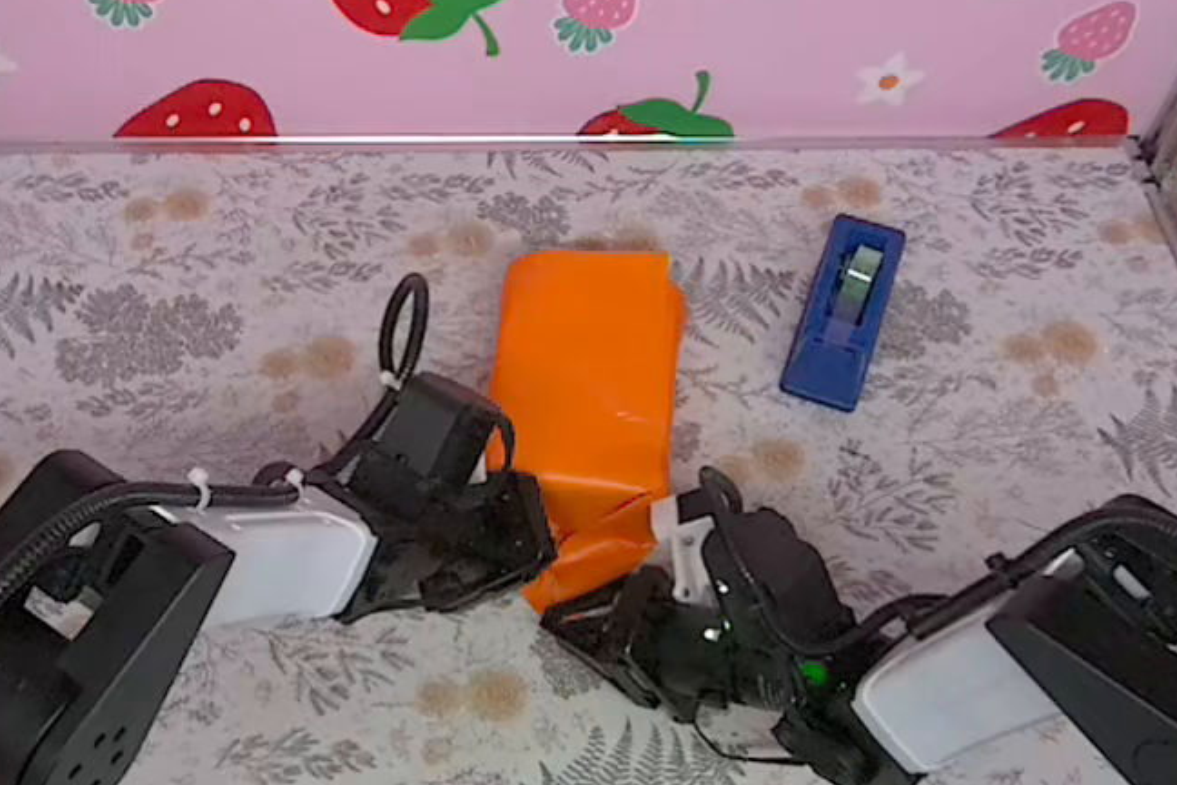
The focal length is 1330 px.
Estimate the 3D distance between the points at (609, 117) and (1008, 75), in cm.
37.0
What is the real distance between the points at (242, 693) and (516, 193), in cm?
51.0
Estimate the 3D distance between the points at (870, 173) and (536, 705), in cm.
60.4
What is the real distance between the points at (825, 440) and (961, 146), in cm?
37.7
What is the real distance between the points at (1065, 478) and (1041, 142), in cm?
40.2
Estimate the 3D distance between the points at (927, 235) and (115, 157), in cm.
74.4
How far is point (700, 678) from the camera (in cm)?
82.5
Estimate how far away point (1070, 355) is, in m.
1.095
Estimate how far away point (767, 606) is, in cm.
73.9
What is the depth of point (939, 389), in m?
1.075
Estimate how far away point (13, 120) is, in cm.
125.1
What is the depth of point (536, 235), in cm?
117.8
